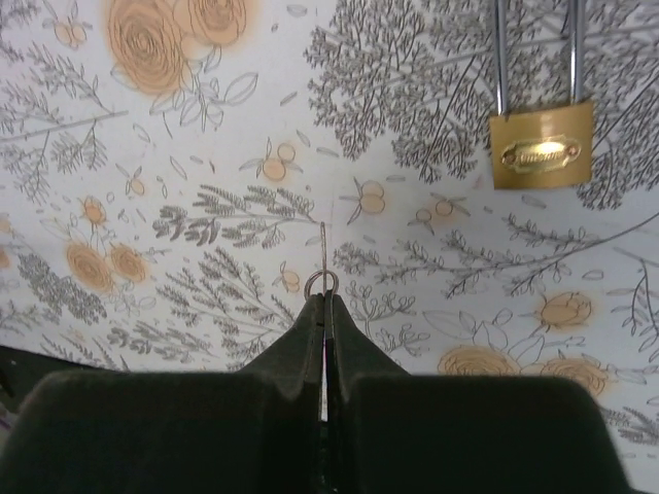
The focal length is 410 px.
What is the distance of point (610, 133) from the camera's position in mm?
130

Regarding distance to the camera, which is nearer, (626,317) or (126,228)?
(626,317)

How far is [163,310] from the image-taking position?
27.3cm

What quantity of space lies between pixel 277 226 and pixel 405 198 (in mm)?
66

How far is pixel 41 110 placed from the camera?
0.717 ft

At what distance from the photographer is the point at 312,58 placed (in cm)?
15.2

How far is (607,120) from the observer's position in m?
0.13

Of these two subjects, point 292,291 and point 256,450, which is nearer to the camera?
point 256,450

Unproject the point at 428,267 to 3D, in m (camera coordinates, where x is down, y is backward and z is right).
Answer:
(0.007, -0.181, 0.044)

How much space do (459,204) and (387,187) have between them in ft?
0.10

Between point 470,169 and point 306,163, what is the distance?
0.07 metres

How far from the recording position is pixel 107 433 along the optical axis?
0.103ft

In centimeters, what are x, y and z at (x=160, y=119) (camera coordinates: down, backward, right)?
(-6.3, -19.3, -8.1)

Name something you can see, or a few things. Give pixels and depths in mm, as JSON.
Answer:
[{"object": "thin metal key", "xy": [323, 250], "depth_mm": 198}]

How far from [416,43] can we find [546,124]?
0.166 ft

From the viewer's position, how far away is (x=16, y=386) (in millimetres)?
460

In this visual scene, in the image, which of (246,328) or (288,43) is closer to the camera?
(288,43)

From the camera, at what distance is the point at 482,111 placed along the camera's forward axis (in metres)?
0.14
